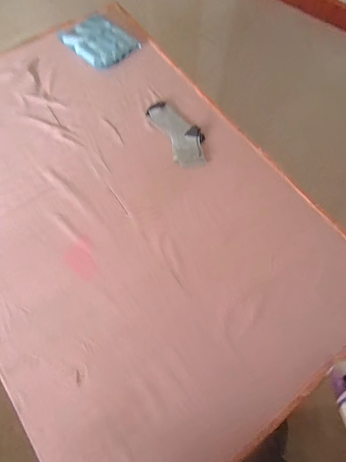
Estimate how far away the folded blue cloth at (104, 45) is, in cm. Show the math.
Endpoints: (58, 33), (141, 47)
Actual size ≈ 30.8 cm
Size in pixels = √((141 − 58)² + (47 − 33)²) = 84 px
Focal length ≈ 280 px
Depth = focal length × actual size / size in pixels = 280 × 30.8 / 84 = 102.7 cm
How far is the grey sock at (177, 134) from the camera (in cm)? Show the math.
Endpoints: (159, 101), (201, 166)
Actual size ≈ 25.3 cm
Size in pixels = √((201 − 159)² + (166 − 101)²) = 77 px
Depth = focal length × actual size / size in pixels = 280 × 25.3 / 77 = 92.0 cm
